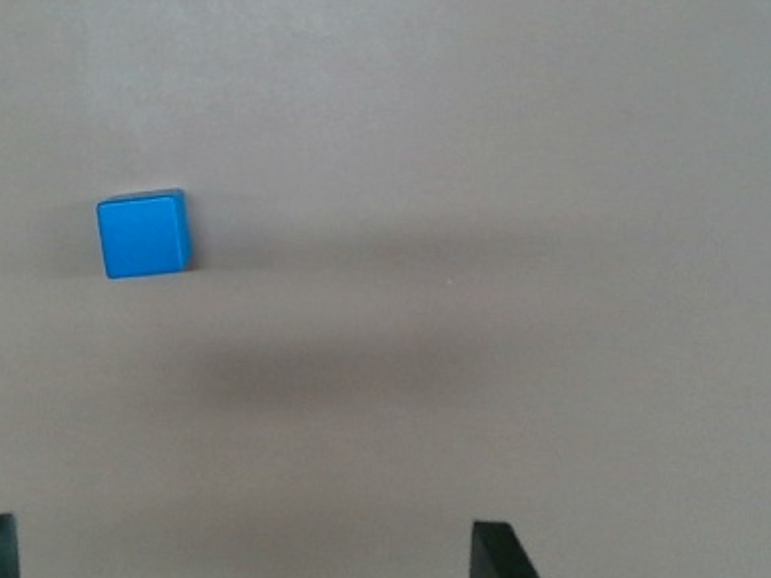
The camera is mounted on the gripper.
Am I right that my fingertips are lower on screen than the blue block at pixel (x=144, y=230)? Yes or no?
yes
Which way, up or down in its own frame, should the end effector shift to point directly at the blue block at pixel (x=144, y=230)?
up
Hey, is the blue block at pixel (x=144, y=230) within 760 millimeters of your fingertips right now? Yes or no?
yes
